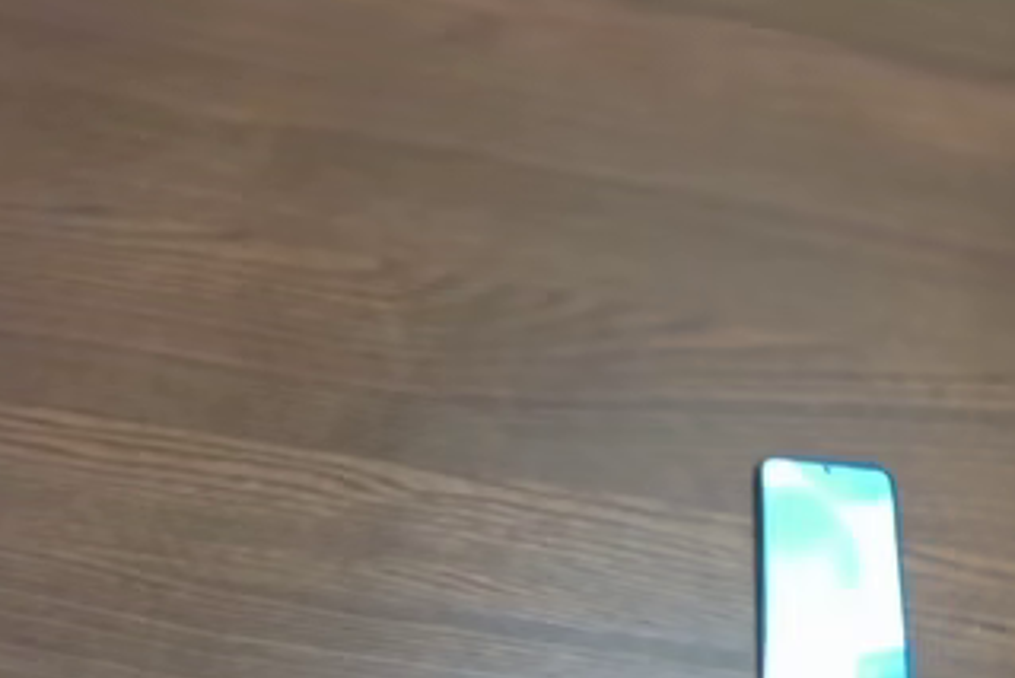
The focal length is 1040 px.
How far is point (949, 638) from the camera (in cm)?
53.5
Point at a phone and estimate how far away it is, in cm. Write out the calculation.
Pixel: (828, 558)
Edges: (758, 614), (905, 610)
Span in pixels = √((905 − 758)² + (614 − 610)²) = 147 px
True span ≈ 7.7 cm
Depth = focal length × true span ÷ span in pixels = 1040 × 7.7 ÷ 147 = 54.5 cm
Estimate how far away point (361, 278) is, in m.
0.564
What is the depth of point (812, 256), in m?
0.633
